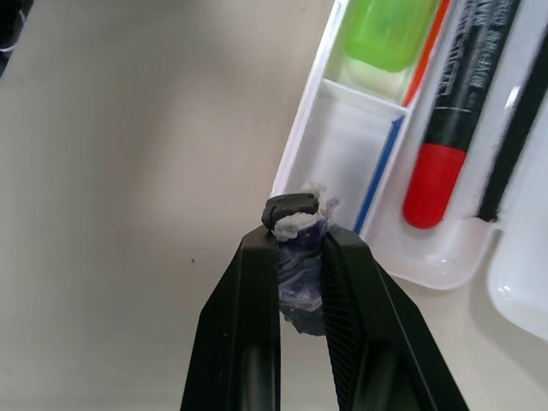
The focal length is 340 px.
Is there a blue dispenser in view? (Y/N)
N

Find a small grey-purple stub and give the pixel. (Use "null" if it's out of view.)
(296, 229)

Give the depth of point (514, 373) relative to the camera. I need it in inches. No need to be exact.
roughly 6 inches

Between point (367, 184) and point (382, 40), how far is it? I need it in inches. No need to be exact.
roughly 2 inches

